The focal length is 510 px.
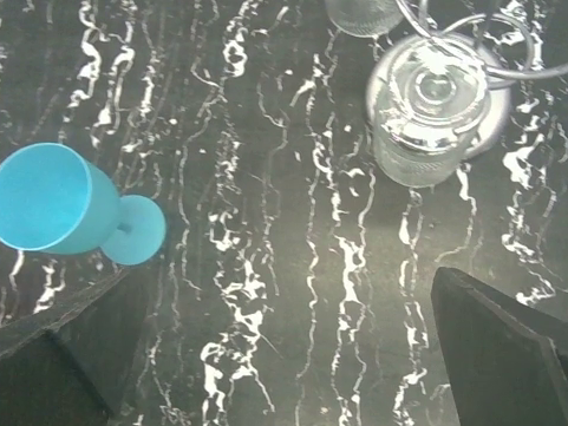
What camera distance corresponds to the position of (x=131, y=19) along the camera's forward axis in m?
0.591

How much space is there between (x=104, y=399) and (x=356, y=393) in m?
0.403

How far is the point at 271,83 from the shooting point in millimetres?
554

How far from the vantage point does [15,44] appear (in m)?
0.606

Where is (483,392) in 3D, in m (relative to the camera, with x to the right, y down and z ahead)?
(0.043, 0.039, 0.109)

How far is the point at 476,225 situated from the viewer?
19.57 inches

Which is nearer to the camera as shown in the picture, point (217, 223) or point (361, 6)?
point (361, 6)

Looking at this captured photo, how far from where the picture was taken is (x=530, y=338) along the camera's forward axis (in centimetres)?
8.8

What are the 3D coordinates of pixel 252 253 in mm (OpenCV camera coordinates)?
(-32, 41, 522)

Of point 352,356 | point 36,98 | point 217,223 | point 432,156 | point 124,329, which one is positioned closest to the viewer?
point 124,329

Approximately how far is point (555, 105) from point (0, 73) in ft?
2.018

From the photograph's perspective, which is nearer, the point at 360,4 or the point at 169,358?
the point at 360,4

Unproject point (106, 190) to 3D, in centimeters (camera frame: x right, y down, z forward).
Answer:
(-13.9, -1.8, 40.6)

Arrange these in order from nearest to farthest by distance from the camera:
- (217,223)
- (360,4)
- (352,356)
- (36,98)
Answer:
(360,4) → (352,356) → (217,223) → (36,98)

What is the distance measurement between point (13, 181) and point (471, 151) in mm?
406

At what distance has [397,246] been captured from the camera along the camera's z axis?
50.4cm

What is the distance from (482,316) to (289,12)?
52.0 centimetres

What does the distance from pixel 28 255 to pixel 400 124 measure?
43.7cm

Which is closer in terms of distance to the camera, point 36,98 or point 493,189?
point 493,189

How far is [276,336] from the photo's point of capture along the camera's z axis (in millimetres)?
504

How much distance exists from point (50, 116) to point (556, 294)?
22.22 inches

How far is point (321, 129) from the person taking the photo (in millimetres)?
537

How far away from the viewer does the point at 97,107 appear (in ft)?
1.890
